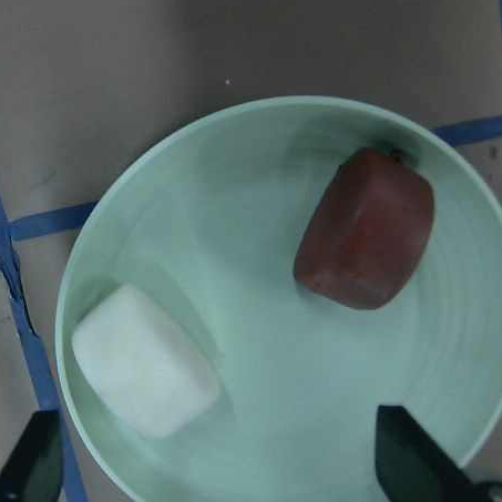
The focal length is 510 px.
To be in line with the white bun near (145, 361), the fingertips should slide 0.024 m to the left.
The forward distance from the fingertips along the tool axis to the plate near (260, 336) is 0.068 m.
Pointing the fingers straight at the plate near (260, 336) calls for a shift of 0.026 m to the right and 0.007 m up.
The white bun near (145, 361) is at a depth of 0.204 m.
